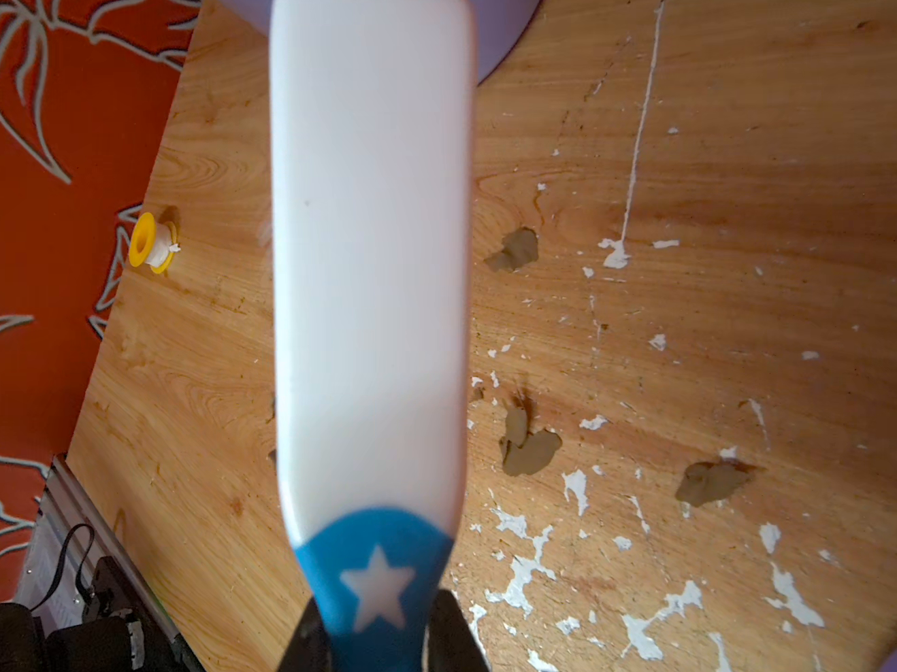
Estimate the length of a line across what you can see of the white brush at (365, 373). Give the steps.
Real size ≈ 2.8 cm
Endpoints: (275, 373), (466, 373)
Size in the image = 466 - 275 = 191 px
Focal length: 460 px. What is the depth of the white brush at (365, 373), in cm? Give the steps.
Depth = focal length * real size / size in the image = 460 * 2.8 / 191 = 6.7 cm
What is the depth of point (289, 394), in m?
0.067
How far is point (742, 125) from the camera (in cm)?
20.1
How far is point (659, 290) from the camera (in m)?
0.210
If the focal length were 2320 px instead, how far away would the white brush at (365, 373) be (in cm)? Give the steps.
Depth = focal length * real size / size in the image = 2320 * 2.8 / 191 = 34.0 cm
